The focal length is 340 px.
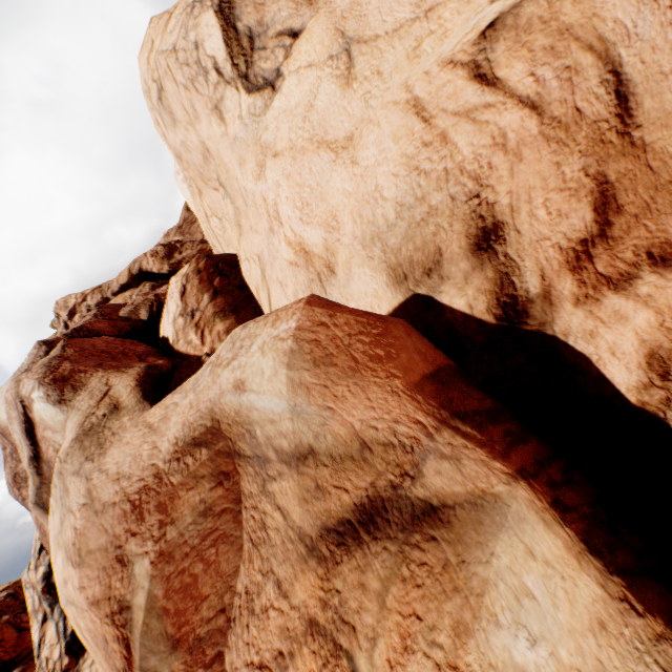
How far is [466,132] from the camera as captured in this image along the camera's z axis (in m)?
3.84

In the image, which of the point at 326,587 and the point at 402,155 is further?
the point at 402,155

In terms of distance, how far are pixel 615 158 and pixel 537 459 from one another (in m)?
2.96

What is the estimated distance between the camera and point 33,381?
23.8ft

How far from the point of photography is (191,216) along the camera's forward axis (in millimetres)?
36438

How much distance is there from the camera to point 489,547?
3076mm

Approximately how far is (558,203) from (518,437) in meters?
2.36

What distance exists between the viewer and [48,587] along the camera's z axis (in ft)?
43.2

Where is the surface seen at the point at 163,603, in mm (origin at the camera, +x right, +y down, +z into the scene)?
(-2080, 3219, 4047)

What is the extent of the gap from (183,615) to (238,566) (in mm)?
801

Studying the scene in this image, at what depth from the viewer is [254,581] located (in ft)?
13.1

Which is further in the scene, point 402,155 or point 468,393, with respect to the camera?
point 402,155

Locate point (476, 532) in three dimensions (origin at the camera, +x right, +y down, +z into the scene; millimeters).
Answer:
(1300, 1825, 3115)

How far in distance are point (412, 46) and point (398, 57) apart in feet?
0.74

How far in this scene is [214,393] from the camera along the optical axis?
13.4ft

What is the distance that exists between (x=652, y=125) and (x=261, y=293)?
640 centimetres

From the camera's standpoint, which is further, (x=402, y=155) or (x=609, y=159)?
(x=402, y=155)

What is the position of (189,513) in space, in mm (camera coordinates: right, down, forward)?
(-1849, 2247, 4242)

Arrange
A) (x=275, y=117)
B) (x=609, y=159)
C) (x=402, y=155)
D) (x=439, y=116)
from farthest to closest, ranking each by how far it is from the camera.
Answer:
(x=275, y=117), (x=402, y=155), (x=439, y=116), (x=609, y=159)

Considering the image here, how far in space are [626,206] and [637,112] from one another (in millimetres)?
890

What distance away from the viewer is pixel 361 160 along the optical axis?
505 centimetres

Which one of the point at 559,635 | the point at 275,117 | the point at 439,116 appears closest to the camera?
the point at 559,635

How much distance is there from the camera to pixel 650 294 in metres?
3.07
